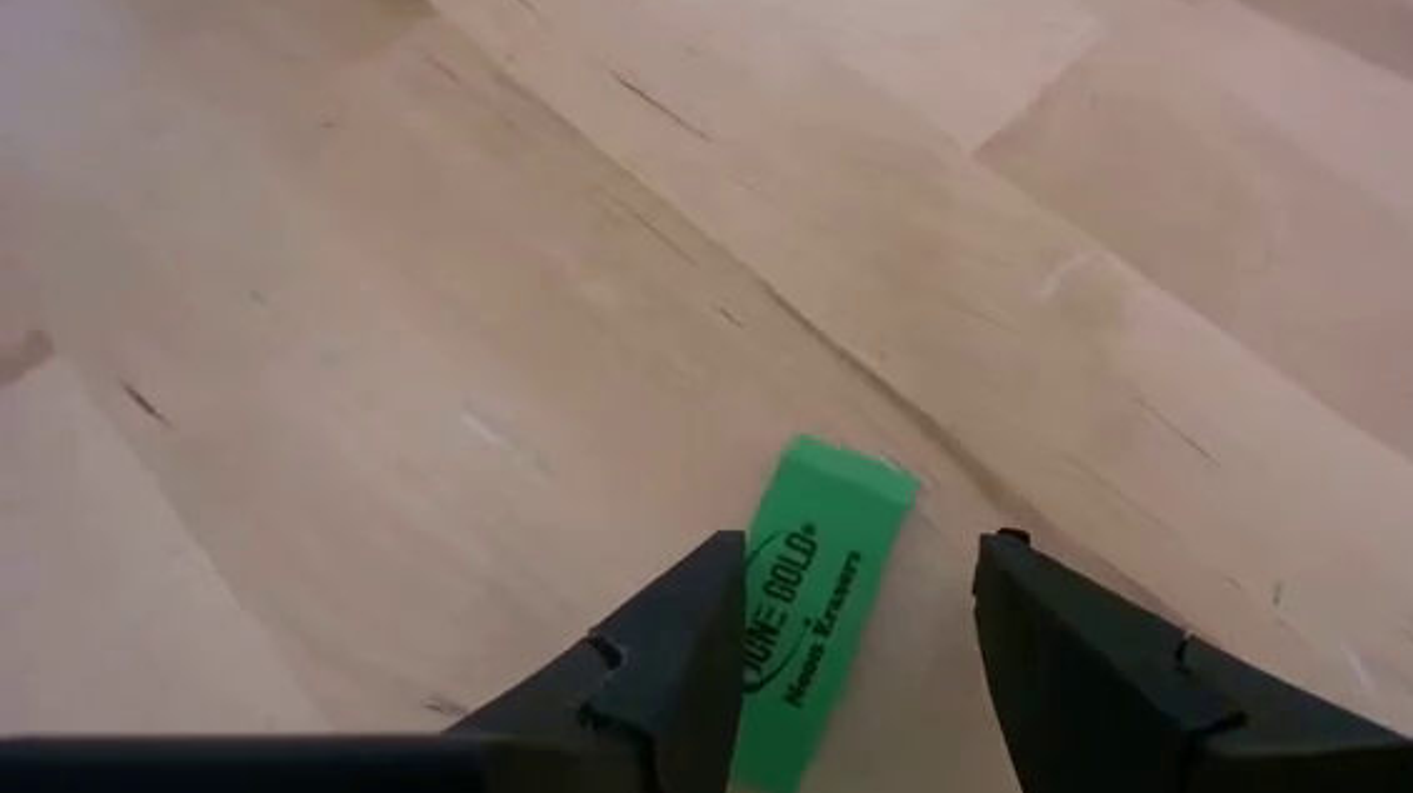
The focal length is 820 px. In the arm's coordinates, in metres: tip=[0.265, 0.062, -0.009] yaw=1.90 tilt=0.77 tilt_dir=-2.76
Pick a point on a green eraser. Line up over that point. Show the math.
Green eraser: pixel (836, 504)
Spot straight below the gripper: (871, 566)
Gap right in the image ≈ -0.005 m
Gap up in the image ≈ 0.009 m
Image right, in the arm's axes = (cos(yaw), sin(yaw)) = (cos(1.90), sin(1.90)) = (-0.323, 0.946)
Image up, in the arm's axes = (-sin(yaw), cos(yaw)) = (-0.946, -0.323)
Move = gap right × image right + gap up × image up = -0.005 × (-0.323, 0.946) + 0.009 × (-0.946, -0.323) = (-0.007, -0.008) m
Goal = tip + move = (0.265, 0.062) + (-0.007, -0.008) = (0.258, 0.054) m
Distance to move = √((-0.007)² + (-0.008)²) = 0.011 m
Lined up before the move (within 0.02 m)? 0.011 < 0.02, so yes
